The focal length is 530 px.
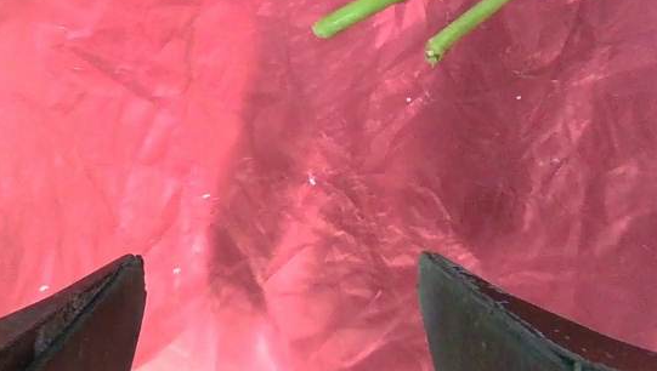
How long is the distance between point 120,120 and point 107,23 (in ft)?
0.12

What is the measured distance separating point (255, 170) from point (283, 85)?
3.0 centimetres

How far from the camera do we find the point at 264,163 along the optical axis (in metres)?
0.18

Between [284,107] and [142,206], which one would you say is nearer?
[284,107]

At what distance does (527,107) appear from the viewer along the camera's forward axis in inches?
5.98

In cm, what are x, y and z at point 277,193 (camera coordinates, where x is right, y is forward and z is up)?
(-1.8, 17.9, -0.3)

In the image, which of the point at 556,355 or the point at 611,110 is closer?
the point at 556,355

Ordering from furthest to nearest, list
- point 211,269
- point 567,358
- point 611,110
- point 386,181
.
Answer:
1. point 211,269
2. point 386,181
3. point 611,110
4. point 567,358

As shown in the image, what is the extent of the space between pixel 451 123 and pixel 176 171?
0.10 m

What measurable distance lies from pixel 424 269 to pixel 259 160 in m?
0.07

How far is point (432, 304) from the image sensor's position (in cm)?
13.6

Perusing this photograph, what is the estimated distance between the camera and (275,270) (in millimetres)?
182

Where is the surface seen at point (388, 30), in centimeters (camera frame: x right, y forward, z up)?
(1.7, 16.1, 4.6)

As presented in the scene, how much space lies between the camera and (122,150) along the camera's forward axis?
19.9 cm

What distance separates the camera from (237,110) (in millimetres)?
181

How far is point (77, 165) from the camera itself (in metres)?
0.21

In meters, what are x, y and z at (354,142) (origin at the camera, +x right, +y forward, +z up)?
(0.008, 0.169, 0.014)

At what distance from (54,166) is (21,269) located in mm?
53

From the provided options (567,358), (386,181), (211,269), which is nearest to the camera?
(567,358)

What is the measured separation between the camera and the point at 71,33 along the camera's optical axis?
0.655 ft

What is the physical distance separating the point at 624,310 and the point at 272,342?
10.9 centimetres

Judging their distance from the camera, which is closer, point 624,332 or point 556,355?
point 556,355

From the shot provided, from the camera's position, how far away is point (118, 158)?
0.654ft
